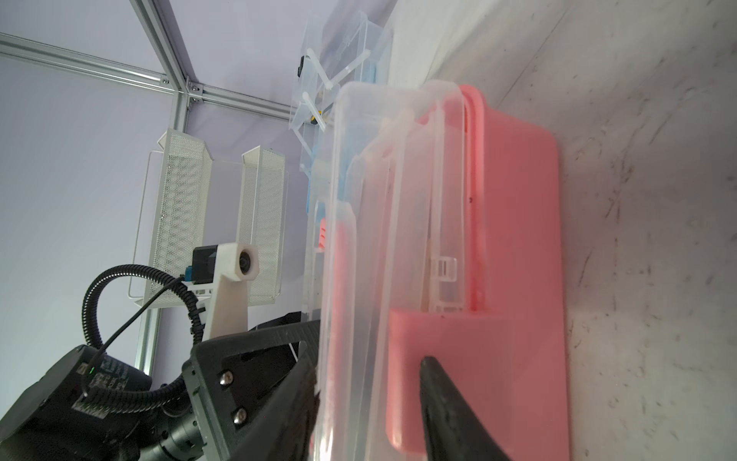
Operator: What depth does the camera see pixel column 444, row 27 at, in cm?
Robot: Pixel column 444, row 27 sits about 28.8 centimetres away.
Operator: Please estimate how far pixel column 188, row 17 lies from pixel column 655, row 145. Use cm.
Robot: Roughly 68.7 centimetres.
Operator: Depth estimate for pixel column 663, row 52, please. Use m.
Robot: Maybe 0.121 metres.
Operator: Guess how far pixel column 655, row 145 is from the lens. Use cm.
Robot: It's about 12.1 centimetres away.
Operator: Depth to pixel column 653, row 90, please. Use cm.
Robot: The depth is 12.4 centimetres.
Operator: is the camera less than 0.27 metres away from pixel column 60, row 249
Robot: No.
